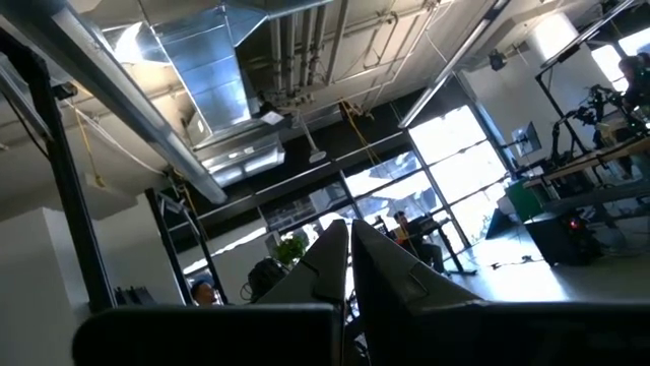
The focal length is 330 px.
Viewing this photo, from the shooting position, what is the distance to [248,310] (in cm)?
3.4

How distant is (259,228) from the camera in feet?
17.046

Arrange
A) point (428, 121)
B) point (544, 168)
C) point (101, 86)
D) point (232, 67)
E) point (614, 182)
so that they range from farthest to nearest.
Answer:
point (428, 121)
point (544, 168)
point (614, 182)
point (232, 67)
point (101, 86)

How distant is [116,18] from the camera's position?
196.7 cm

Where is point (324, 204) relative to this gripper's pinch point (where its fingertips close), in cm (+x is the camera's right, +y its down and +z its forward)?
(-0.2, 36.6, 514.1)

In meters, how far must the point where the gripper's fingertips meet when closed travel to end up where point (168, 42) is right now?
2.472

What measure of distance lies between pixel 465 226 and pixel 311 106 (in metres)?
3.044

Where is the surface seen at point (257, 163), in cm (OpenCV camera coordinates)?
(-95.4, -25.1, 473.2)

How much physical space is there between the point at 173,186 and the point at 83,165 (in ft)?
3.985

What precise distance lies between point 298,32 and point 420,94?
2998 millimetres

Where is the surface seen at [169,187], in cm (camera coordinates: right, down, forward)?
(-224.6, 10.0, 475.8)

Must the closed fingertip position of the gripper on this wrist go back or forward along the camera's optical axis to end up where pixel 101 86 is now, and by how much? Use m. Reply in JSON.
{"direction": "forward", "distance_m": 1.739}

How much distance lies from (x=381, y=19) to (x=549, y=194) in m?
2.881

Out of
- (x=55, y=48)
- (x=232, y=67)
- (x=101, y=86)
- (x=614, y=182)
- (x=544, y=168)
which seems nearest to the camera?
(x=55, y=48)

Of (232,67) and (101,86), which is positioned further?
(232,67)

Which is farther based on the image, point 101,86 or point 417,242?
point 417,242

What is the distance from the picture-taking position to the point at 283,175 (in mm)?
5346

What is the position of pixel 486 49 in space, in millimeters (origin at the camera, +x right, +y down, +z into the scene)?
(2426, -1952, 4859)

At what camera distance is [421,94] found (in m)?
5.491

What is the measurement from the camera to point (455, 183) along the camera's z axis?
527.2cm

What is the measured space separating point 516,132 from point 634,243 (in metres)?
2.119

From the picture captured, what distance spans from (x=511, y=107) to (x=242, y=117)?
395.1cm

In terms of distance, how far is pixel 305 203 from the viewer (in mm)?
5256

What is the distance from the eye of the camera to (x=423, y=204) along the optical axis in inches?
206.40

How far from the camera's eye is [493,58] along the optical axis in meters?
4.986

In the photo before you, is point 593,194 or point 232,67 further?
point 593,194

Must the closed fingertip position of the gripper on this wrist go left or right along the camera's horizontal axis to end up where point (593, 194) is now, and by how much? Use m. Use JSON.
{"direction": "right", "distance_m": 2.774}
